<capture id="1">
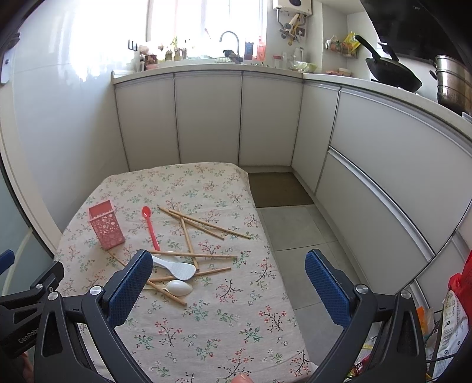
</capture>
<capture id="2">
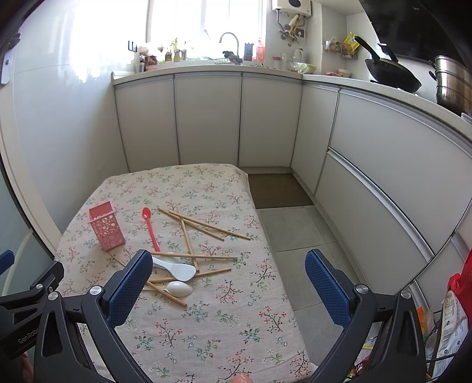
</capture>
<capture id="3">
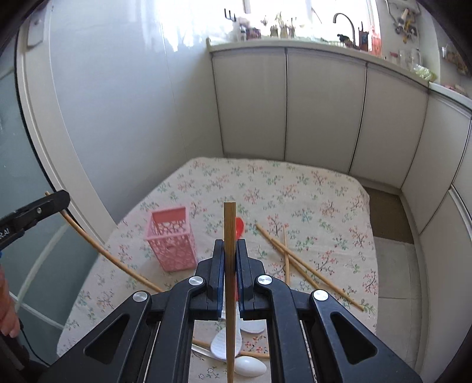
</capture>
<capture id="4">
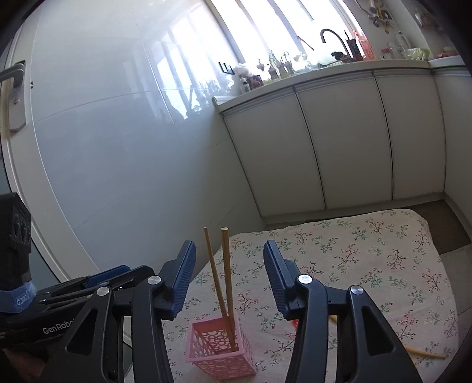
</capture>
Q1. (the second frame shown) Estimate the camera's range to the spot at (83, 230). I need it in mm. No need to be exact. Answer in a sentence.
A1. In camera coordinates, the spot at (83, 230) has a depth of 433 mm.

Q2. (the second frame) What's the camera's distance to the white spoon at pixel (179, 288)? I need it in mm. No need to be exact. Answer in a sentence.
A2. In camera coordinates, the white spoon at pixel (179, 288) has a depth of 327 mm.

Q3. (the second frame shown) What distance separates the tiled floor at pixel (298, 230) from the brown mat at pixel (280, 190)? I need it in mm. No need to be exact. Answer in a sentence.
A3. The 3D distance between the tiled floor at pixel (298, 230) and the brown mat at pixel (280, 190) comes to 372 mm.

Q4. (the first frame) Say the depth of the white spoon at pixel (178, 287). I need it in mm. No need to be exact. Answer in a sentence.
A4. The distance from the camera to the white spoon at pixel (178, 287) comes out to 326 mm.

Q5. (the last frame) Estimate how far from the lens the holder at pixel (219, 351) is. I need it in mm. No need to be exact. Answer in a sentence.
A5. The distance from the camera to the holder at pixel (219, 351) comes out to 240 mm.

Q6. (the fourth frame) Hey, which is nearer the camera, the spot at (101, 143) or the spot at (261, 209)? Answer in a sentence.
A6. In the comparison between the spot at (101, 143) and the spot at (261, 209), the closer to the camera is the spot at (101, 143).

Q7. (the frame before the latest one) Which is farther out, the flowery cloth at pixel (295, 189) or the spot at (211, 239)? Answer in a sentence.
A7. Between the flowery cloth at pixel (295, 189) and the spot at (211, 239), the one lying at greater depth is the flowery cloth at pixel (295, 189).

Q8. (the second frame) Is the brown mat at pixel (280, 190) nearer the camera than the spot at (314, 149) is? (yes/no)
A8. No

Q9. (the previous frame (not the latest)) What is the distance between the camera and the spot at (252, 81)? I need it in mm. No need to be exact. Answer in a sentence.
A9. Relative to the camera, the spot at (252, 81) sits at a depth of 796 mm.

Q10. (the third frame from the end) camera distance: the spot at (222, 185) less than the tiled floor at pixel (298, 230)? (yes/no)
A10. Yes

